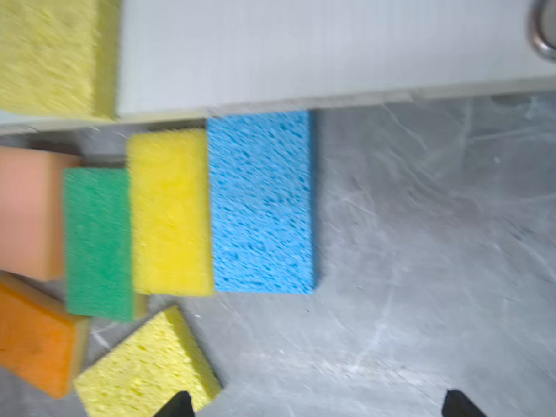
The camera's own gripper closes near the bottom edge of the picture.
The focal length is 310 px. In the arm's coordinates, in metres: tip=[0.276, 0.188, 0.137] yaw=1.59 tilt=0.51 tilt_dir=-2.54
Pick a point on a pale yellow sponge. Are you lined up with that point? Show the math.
Pale yellow sponge: at (168, 162)
Where the gripper would land: (366, 299)
Gap right in the image ≈ -0.143 m
Gap up in the image ≈ 0.092 m
Image right, in the arm's axes = (cos(yaw), sin(yaw)) = (cos(1.59), sin(1.59)) = (-0.019, 1.000)
Image up, in the arm's axes = (-sin(yaw), cos(yaw)) = (-1.000, -0.019)
Move = gap right * image right + gap up * image up = -0.143 * (-0.019, 1.000) + 0.092 * (-1.000, -0.019) = (-0.089, -0.145) m
Target = tip + move = (0.276, 0.188) + (-0.089, -0.145) = (0.187, 0.043) m
Distance to move = sqrt((-0.089)^2 + (-0.145)^2) = 0.170 m
Lined up (within 0.02 m)? 0.170 >= 0.02, so no
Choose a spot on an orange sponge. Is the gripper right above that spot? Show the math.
Orange sponge: at (31, 337)
Where the gripper would land: (366, 299)
Gap right in the image ≈ -0.297 m
Gap up in the image ≈ -0.047 m
Image right, in the arm's axes = (cos(yaw), sin(yaw)) = (cos(1.59), sin(1.59)) = (-0.019, 1.000)
Image up, in the arm's axes = (-sin(yaw), cos(yaw)) = (-1.000, -0.019)
Move = gap right * image right + gap up * image up = -0.297 * (-0.019, 1.000) + (-0.047) * (-1.000, -0.019) = (0.053, -0.296) m
Target = tip + move = (0.276, 0.188) + (0.053, -0.296) = (0.329, -0.108) m
Distance to move = sqrt(0.053^2 + (-0.296)^2) = 0.301 m
Lined up (within 0.02 m)? 0.301 >= 0.02, so no
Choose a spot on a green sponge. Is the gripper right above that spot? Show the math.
Green sponge: at (101, 295)
Where the gripper would land: (366, 299)
Gap right in the image ≈ -0.213 m
Gap up in the image ≈ -0.006 m
Image right, in the arm's axes = (cos(yaw), sin(yaw)) = (cos(1.59), sin(1.59)) = (-0.019, 1.000)
Image up, in the arm's axes = (-sin(yaw), cos(yaw)) = (-1.000, -0.019)
Move = gap right * image right + gap up * image up = -0.213 * (-0.019, 1.000) + (-0.006) * (-1.000, -0.019) = (0.010, -0.213) m
Target = tip + move = (0.276, 0.188) + (0.010, -0.213) = (0.286, -0.025) m
Distance to move = sqrt(0.010^2 + (-0.213)^2) = 0.213 m
Lined up (within 0.02 m)? 0.213 >= 0.02, so no
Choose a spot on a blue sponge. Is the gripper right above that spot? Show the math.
Blue sponge: at (259, 147)
Where the gripper would land: (366, 299)
Gap right in the image ≈ -0.071 m
Gap up in the image ≈ 0.098 m
Image right, in the arm's axes = (cos(yaw), sin(yaw)) = (cos(1.59), sin(1.59)) = (-0.019, 1.000)
Image up, in the arm's axes = (-sin(yaw), cos(yaw)) = (-1.000, -0.019)
Move = gap right * image right + gap up * image up = -0.071 * (-0.019, 1.000) + 0.098 * (-1.000, -0.019) = (-0.097, -0.073) m
Target = tip + move = (0.276, 0.188) + (-0.097, -0.073) = (0.179, 0.115) m
Distance to move = sqrt((-0.097)^2 + (-0.073)^2) = 0.121 m
Lined up (within 0.02 m)? 0.121 >= 0.02, so no
